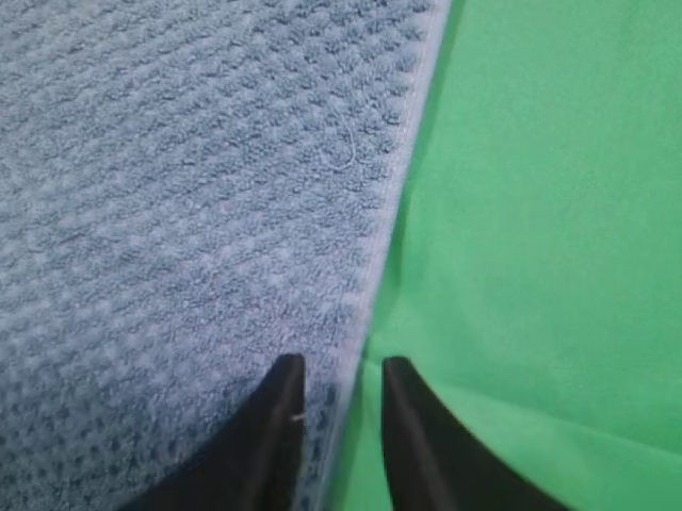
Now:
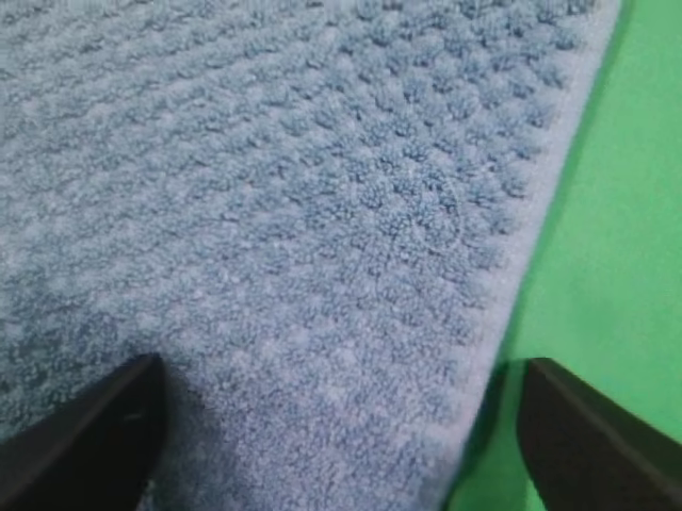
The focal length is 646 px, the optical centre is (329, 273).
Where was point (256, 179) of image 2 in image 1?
[203, 131]
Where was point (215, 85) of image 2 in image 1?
[166, 66]
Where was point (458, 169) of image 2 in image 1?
[349, 108]
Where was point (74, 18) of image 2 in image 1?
[61, 29]
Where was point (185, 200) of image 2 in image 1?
[155, 153]
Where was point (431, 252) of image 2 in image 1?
[335, 171]
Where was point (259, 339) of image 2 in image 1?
[218, 245]
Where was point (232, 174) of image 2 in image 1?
[186, 129]
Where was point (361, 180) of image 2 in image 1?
[279, 124]
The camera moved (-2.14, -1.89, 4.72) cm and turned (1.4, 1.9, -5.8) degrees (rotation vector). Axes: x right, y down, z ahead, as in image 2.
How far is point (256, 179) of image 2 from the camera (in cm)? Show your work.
In image 1: (203, 131)
Lens distortion: small
Without the rotation = (203, 131) rotated by (-1.4, -1.9, 5.8) degrees = (196, 133)
Parallax in x = 196 - 256 = -60 px
Pixels from centre = 196 - 329 = -133 px
Depth = (focal length · move right - pixels from centre · move ahead) / parallax = (646 · (-2.14) - (-133) · 4.72) / (-60) = (-1382.44 - (-627.76)) / (-60) = -754.68 / (-60) = 12.6 cm
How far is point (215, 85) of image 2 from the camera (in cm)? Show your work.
In image 1: (166, 66)
Lens distortion: small
Without the rotation = (166, 66) rotated by (-1.4, -1.9, 5.8) degrees = (165, 65)
Parallax in x = 165 - 215 = -50 px
Pixels from centre = 165 - 329 = -164 px
Depth = (focal length · move right - pixels from centre · move ahead) / parallax = (646 · (-2.14) - (-164) · 4.72) / (-50) = (-1382.44 - (-774.08)) / (-50) = -608.36 / (-50) = 12.2 cm
